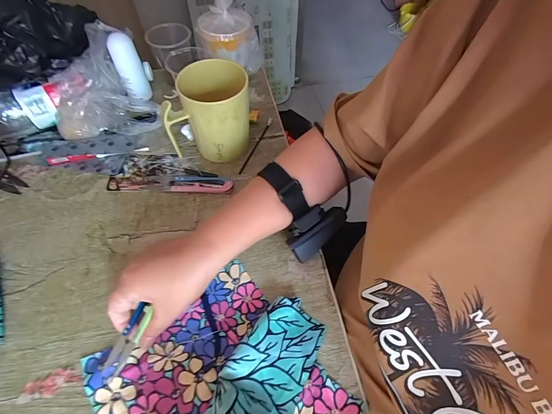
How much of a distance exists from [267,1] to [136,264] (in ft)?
4.166

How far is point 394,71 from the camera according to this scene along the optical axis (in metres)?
0.235

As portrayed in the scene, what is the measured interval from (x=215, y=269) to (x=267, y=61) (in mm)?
1299

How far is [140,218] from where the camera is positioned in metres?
0.379

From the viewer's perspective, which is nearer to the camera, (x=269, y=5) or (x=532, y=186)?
(x=532, y=186)

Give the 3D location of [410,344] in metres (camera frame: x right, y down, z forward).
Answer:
(0.090, 0.092, 0.206)

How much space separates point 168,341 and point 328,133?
0.262 meters

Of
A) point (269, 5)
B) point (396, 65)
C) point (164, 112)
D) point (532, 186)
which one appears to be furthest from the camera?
point (269, 5)

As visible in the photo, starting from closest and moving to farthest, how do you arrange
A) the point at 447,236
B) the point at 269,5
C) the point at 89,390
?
1. the point at 447,236
2. the point at 89,390
3. the point at 269,5

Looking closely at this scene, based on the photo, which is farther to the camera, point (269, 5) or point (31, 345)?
point (269, 5)

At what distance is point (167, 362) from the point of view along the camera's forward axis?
0.964 feet

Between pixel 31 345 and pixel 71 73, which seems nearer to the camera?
pixel 31 345

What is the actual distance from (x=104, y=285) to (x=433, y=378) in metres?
0.319

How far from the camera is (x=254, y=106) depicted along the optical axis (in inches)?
19.45

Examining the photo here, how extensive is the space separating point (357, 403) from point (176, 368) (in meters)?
0.171

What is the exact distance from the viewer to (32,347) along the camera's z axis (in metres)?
0.299

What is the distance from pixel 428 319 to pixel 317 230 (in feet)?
0.475

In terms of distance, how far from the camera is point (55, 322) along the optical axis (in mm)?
313

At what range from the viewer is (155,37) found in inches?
19.34

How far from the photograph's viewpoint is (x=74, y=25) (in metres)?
0.421

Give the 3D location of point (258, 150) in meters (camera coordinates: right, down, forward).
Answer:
(-0.025, -0.081, 0.440)

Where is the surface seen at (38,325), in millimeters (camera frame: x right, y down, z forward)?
(-241, 120, 310)

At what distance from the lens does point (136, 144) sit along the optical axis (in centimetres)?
44.2
